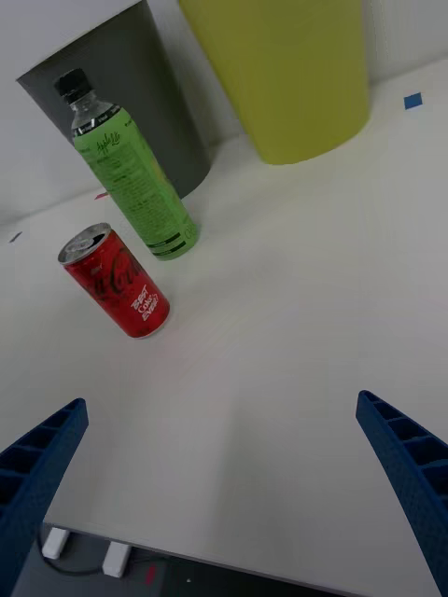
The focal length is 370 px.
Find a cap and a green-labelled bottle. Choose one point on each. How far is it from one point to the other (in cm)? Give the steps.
Cap: at (72, 86), depth ≈ 32.8 cm
Green-labelled bottle: at (114, 147), depth ≈ 35.1 cm
Gap in the image plane ≈ 5.6 cm
Depth gap = 35.1 - 32.8 = 2.3 cm
Straight-line distance = √(gap in the image plane² + depth gap²) = √(5.6² + 2.3²) = 6.1 cm
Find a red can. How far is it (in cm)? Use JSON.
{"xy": [98, 259], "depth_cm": 29.8}
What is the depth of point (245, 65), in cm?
39.5
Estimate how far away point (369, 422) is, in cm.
13.6
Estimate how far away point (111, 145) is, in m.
0.349
